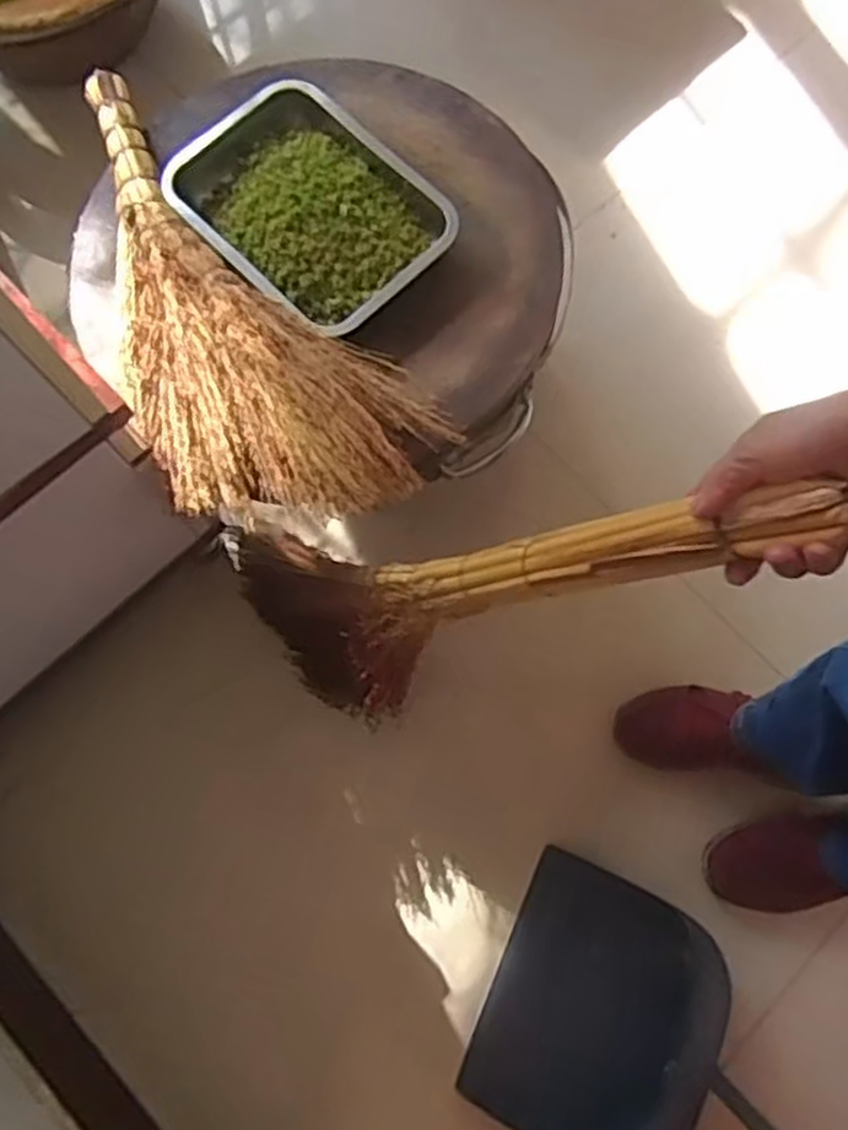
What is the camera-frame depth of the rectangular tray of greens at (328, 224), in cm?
86.0
